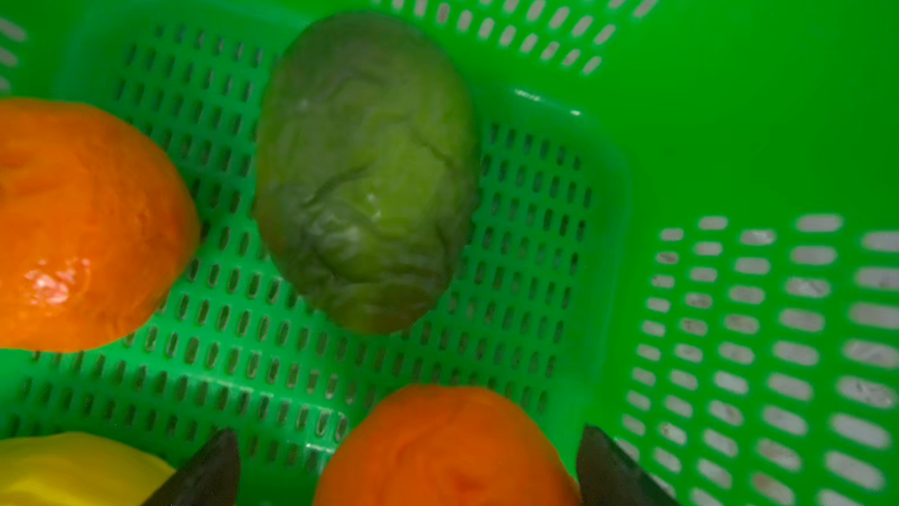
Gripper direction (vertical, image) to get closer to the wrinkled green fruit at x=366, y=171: up.
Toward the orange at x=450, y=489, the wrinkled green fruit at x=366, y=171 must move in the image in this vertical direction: down.
